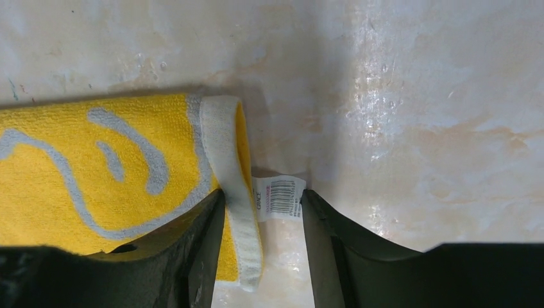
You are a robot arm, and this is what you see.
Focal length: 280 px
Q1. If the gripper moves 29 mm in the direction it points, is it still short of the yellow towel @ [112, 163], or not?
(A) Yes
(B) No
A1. (B) No

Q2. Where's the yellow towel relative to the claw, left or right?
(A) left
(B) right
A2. (A) left

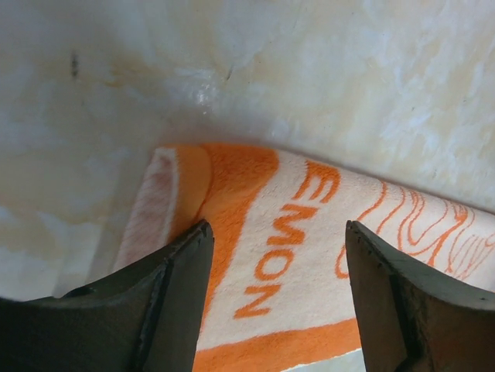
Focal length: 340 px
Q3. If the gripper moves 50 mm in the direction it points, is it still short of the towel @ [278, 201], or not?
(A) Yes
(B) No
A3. (B) No

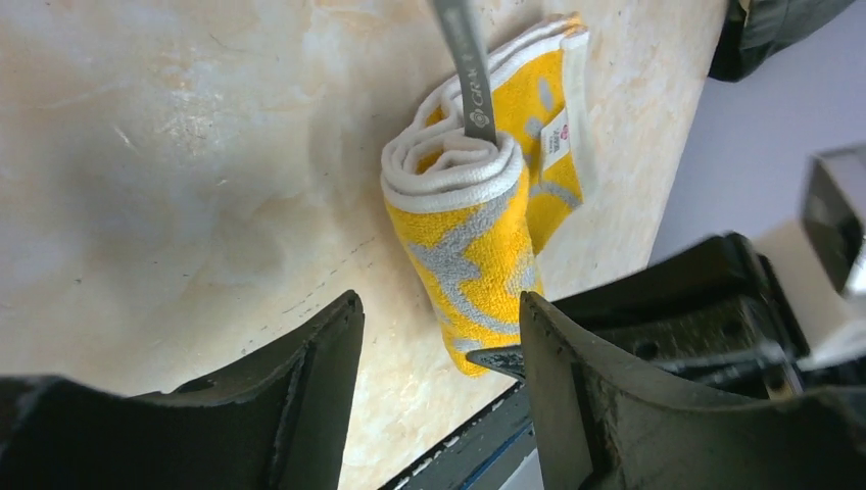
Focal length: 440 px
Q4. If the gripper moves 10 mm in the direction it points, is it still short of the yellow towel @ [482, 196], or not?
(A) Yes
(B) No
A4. (A) Yes

